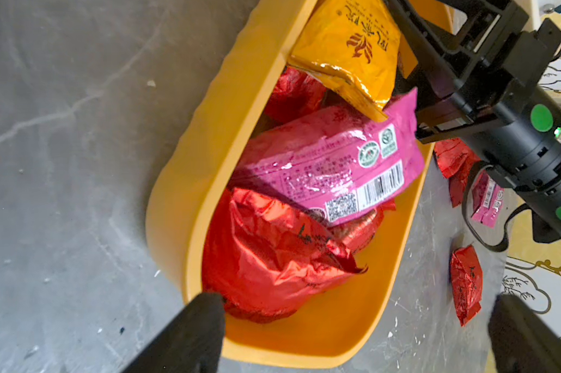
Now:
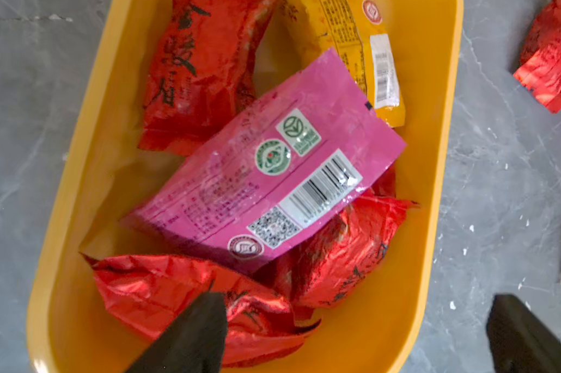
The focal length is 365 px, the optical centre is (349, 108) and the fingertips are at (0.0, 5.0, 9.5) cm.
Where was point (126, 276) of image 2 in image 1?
[242, 211]
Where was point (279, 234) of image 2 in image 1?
[342, 212]
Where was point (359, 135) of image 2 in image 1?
[411, 153]
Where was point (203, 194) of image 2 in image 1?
[308, 169]
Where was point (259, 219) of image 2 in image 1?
[337, 198]
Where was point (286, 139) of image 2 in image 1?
[380, 144]
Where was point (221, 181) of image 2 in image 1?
[324, 161]
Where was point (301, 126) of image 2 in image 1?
[390, 137]
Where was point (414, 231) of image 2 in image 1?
[388, 233]
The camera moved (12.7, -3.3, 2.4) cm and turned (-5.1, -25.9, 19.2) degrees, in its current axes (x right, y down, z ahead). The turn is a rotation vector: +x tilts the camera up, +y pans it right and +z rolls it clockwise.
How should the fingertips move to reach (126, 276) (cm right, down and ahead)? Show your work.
Match in image 1: (242, 211)
Lens distortion: small
Without the rotation = (242, 211) rotated by (5.1, 25.9, -19.2) degrees = (441, 177)
Parallax in x = 441 - 126 = 315 px
Pixels from centre = 441 - 349 = 92 px
Depth = (focal length · move right - pixels from centre · move ahead) / parallax = (365 · 12.7 - 92 · 2.4) / 315 = (4635.5 - 220.8) / 315 = 4414.7 / 315 = 14.0 cm
Right of the camera ≈ -8.6 cm
Down from the camera ≈ 6.1 cm
Offset = (right, down, depth) - fingertips = (-8.6, 6.1, 14.0) - (0.0, 5.0, 9.5) = (-8.6, 1.1, 4.5) cm
Between the fingers? no
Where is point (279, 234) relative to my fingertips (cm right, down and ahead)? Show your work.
Match in image 1: (342, 212)
Lens distortion: small
Without the rotation = (342, 212) rotated by (5.1, 25.9, -19.2) degrees = (547, 155)
Parallax in x = 547 - 279 = 268 px
Pixels from centre = 547 - 349 = 198 px
Depth = (focal length · move right - pixels from centre · move ahead) / parallax = (365 · 12.7 - 198 · 2.4) / 268 = (4635.5 - 475.2) / 268 = 4160.3 / 268 = 15.5 cm
Right of the camera ≈ -3.0 cm
Down from the camera ≈ 5.0 cm
Offset = (right, down, depth) - fingertips = (-3.0, 5.0, 15.5) - (0.0, 5.0, 9.5) = (-3.0, 0.0, 6.0) cm
Between the fingers? no
